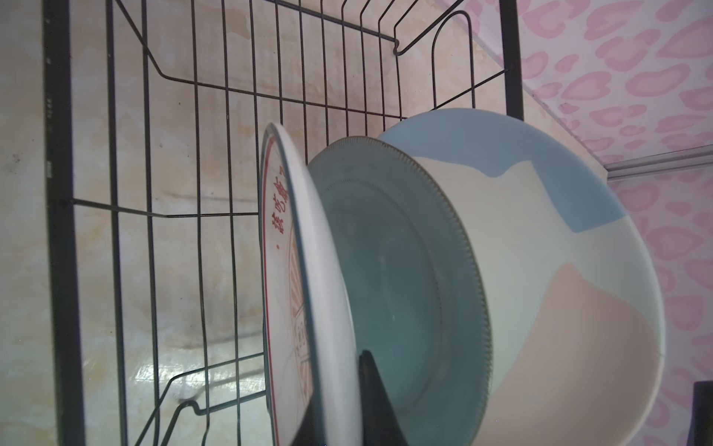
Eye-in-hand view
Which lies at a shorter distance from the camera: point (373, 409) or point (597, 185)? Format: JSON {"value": "point (373, 409)"}
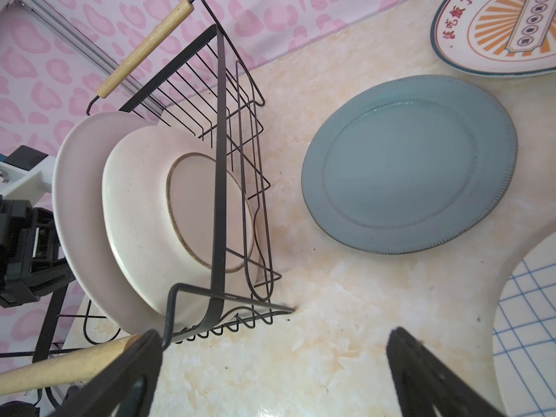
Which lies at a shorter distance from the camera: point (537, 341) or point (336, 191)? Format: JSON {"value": "point (537, 341)"}
